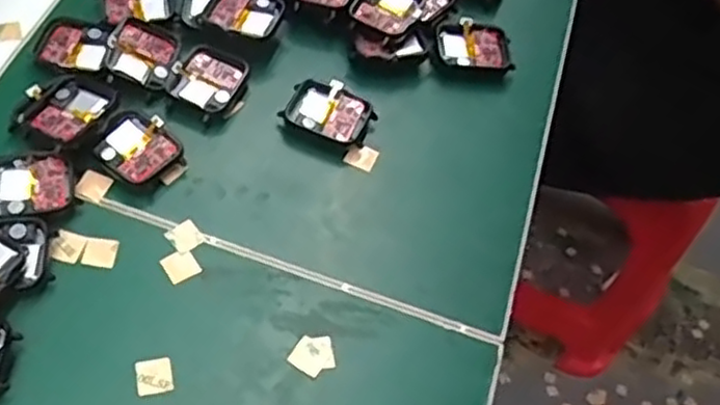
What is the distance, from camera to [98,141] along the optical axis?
1.188 feet

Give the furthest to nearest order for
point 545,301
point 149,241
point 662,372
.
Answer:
point 662,372 > point 545,301 > point 149,241

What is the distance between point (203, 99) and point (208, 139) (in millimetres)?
24

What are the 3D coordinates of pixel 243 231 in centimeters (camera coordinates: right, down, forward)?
(-5.8, 1.4, 36.2)

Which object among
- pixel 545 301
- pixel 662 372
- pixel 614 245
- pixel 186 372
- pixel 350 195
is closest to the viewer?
pixel 186 372

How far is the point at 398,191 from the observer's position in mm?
395

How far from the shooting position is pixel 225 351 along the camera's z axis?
323mm

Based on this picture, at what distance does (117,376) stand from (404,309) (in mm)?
136

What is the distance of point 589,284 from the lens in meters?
1.29

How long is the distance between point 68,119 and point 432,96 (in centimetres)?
20.5

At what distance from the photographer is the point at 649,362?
1.21 m

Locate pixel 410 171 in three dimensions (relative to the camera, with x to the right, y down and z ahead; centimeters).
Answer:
(2.7, -1.7, 40.6)

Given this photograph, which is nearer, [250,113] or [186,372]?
[186,372]

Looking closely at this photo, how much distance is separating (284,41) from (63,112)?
0.460 feet

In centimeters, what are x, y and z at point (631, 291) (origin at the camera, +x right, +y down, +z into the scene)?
(36.8, 12.2, 104.6)

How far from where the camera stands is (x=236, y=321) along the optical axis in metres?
0.33

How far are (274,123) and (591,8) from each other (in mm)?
348

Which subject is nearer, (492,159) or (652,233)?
(492,159)

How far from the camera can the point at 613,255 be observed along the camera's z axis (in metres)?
1.35

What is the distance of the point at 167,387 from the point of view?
311 millimetres

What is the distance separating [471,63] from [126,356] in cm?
25.5

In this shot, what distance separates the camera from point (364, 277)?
1.168ft
